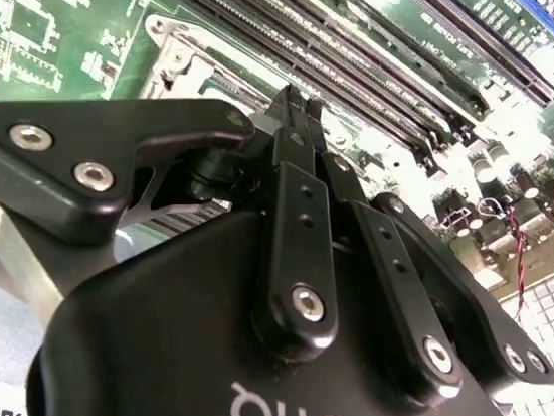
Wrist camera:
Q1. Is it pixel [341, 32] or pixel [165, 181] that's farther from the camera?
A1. pixel [341, 32]

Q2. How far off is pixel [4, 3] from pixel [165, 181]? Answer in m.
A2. 0.115

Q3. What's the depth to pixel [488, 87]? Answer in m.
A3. 0.168

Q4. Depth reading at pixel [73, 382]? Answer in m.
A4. 0.051

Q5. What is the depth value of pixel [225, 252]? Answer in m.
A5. 0.081

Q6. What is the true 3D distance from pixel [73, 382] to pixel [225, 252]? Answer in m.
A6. 0.037

